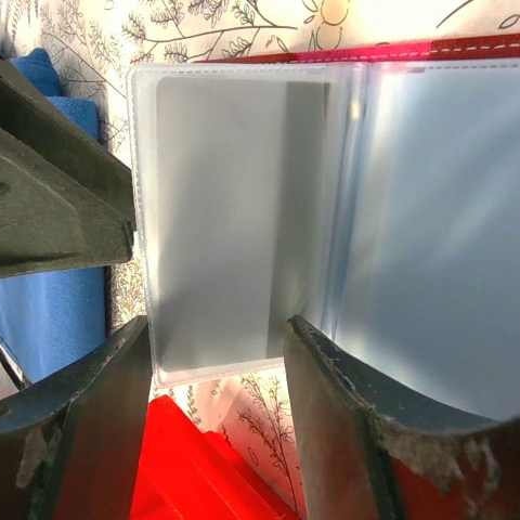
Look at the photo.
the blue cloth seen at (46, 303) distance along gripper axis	0.096 metres
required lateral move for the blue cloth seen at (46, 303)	left
